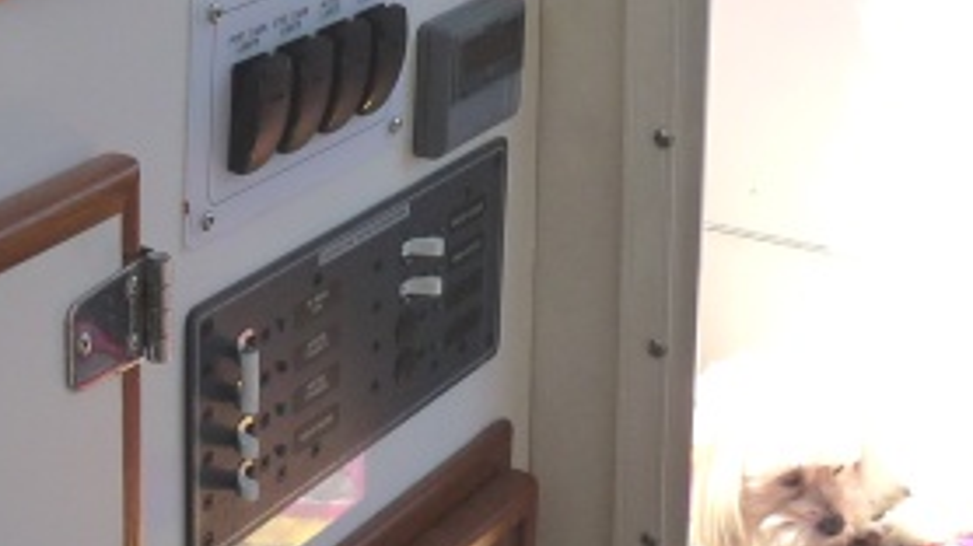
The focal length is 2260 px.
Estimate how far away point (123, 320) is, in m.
0.85
